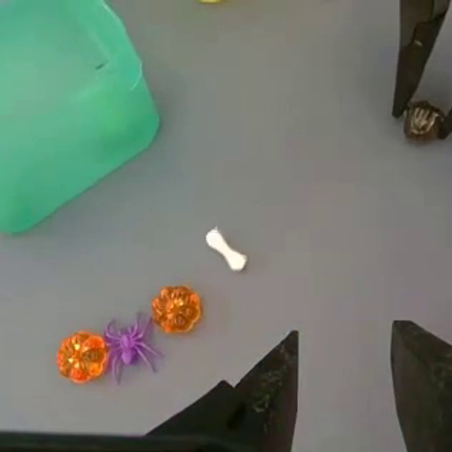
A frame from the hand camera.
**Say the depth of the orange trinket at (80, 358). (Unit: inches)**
8.6 inches

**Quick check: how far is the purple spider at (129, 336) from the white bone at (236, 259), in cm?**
6.4 centimeters

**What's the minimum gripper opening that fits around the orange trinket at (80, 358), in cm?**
2.4 centimeters

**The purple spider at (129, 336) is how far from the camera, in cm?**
22.4 centimeters

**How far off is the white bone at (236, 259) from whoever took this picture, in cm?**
23.3 centimeters

